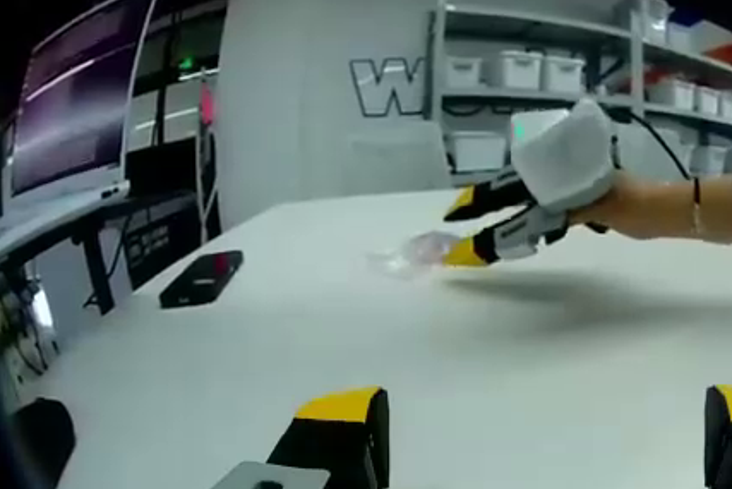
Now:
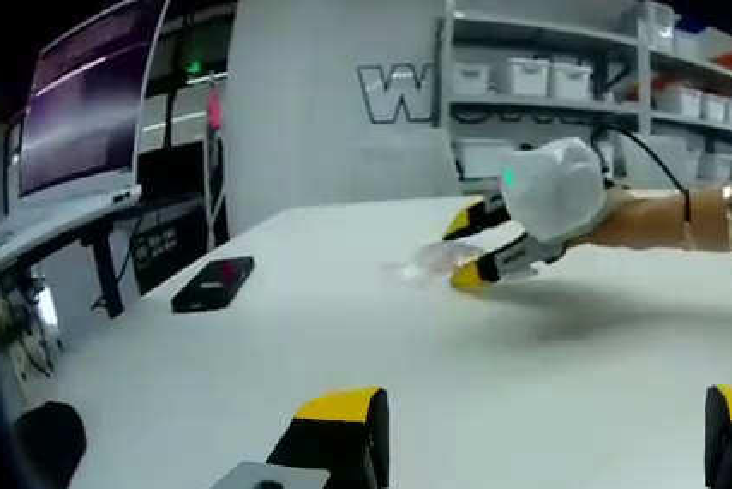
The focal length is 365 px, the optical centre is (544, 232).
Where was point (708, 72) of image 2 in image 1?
[702, 65]
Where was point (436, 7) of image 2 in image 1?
[428, 0]
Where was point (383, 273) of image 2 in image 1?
[370, 265]
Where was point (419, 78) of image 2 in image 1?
[411, 71]
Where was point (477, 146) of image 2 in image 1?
[469, 139]
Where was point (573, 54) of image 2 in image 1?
[566, 46]
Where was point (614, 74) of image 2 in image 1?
[607, 67]
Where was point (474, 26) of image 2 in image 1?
[466, 19]
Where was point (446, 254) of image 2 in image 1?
[434, 246]
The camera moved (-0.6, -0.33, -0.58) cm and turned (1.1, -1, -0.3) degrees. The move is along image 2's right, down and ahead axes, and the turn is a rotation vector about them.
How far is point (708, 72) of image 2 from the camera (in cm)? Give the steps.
In image 1: (702, 65)
Lens distortion: too large to triangulate
Estimated depth: about 292.8 cm
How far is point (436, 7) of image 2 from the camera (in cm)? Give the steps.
In image 1: (428, 0)
Lens distortion: too large to triangulate
Estimated depth: about 244.4 cm
